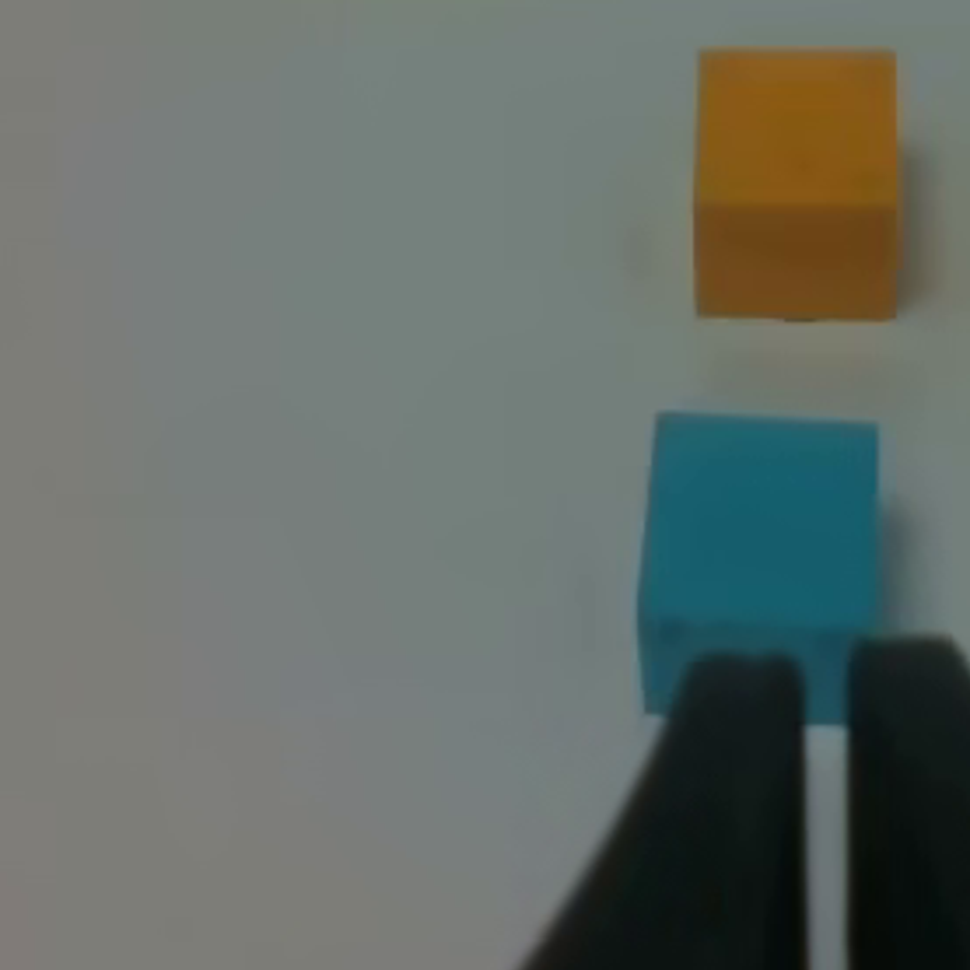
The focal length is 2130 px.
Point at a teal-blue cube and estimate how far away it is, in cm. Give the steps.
Location: (765, 537)
Edge pixels: (644, 561), (881, 575)
Apparent span = sqrt((881 - 644)**2 + (575 - 561)**2) = 237 px
Real span ~ 4.1 cm
Distance from the camera = focal length * real span / apparent span = 2130 * 4.1 / 237 = 36.8 cm
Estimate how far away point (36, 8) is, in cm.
49.5
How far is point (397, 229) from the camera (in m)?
0.456
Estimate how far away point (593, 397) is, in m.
0.431
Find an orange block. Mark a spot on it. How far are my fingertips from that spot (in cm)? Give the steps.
Where the fingertips would meet: pixel (779, 747), depth ~ 12.0 cm
Orange block: pixel (793, 124), depth ~ 42.6 cm
Ahead = object depth - fingertip depth = 42.6 - 12.0 = 30.6 cm
Right of the fingertips ~ 0.9 cm
Down from the fingertips ~ -4.8 cm
Distance = sqrt(ahead**2 + right**2 + down**2) = sqrt(30.6**2 + 0.9**2 + (-4.8)**2) = 31.0 cm
